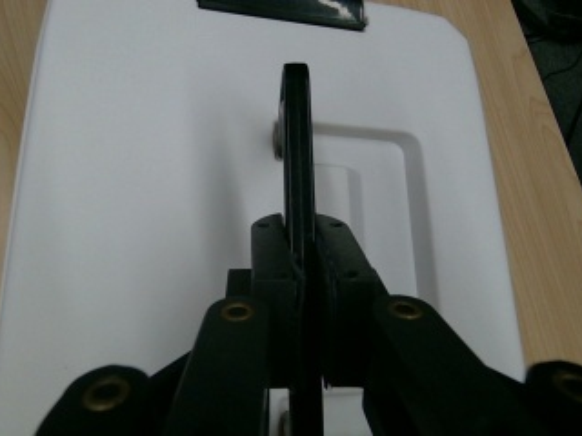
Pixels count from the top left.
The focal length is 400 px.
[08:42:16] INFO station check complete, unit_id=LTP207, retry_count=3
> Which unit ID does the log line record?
The log line records the unit ID LTP207.
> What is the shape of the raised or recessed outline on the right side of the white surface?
Rectangular with rounded corners
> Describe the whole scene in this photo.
A black gripper reaches in from the bottom of the view and holds a thin, dark, upright object between its jaws. Beneath it is a large white panel with a molded outline, resting on a light wood-grain surface. Another dark object is partly visible at the top edge.
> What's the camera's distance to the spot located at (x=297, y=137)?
10 cm.
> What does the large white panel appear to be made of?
It appears to be made of plastic.
